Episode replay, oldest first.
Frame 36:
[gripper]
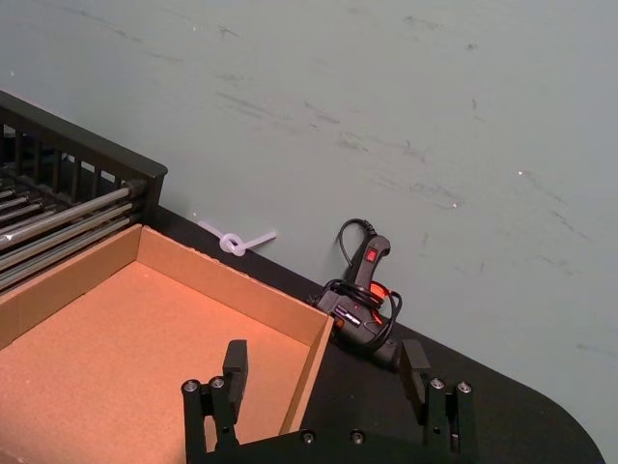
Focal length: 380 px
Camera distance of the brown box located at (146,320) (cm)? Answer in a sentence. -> It's 30.9 centimeters away.
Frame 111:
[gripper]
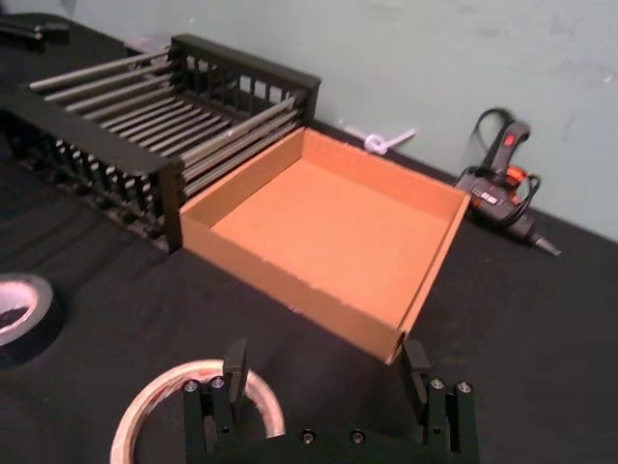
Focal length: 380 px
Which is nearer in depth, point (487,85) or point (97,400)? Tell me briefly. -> point (97,400)
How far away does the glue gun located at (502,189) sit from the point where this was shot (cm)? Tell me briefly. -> Depth: 39.2 centimeters.
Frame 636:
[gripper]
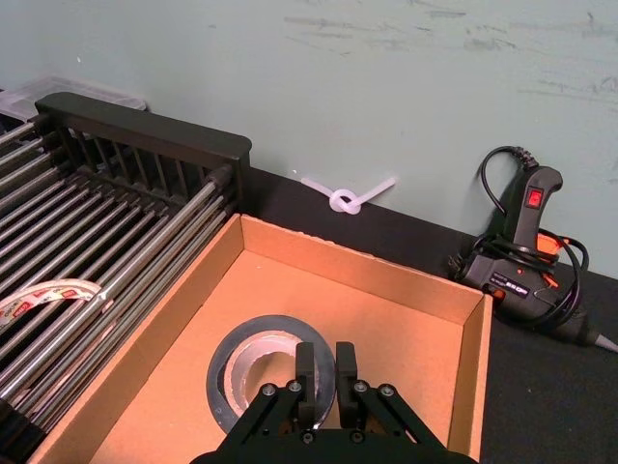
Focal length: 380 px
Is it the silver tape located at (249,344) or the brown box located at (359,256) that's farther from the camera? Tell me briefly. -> The brown box, I'd say.
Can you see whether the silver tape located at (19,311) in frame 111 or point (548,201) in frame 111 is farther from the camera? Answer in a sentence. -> My answer is point (548,201) in frame 111.
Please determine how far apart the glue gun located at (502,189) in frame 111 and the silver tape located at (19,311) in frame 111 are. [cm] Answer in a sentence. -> It comes to 43.0 centimeters.
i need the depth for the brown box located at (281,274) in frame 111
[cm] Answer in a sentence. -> Its depth is about 27.8 centimeters.
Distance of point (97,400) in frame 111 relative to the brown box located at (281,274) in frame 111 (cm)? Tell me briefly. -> Best guess: 13.8 centimeters.
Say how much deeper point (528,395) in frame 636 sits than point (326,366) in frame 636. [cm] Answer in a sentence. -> My estimate is 7.2 centimeters.
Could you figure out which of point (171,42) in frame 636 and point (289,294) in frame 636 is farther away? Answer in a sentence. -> Point (171,42) in frame 636, it's more distant.
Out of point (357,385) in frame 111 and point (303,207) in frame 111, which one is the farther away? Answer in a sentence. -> That's point (303,207) in frame 111.
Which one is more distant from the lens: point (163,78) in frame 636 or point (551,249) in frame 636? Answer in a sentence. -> It would be point (163,78) in frame 636.
